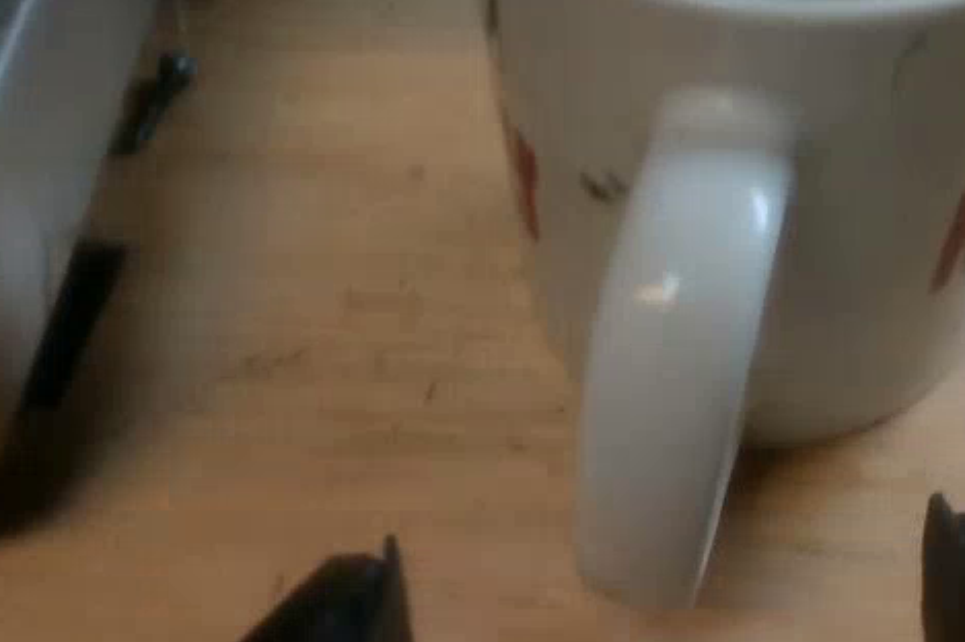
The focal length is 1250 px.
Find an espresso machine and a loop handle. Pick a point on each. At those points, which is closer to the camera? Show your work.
Espresso machine: pixel (33, 161), depth: about 19.1 cm
Loop handle: pixel (671, 367), depth: about 12.7 cm
Compare the depths: 12.7 < 19.1
Closer to the camera: loop handle
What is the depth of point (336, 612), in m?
0.099
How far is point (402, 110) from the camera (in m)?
0.251
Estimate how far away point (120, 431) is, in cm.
20.9
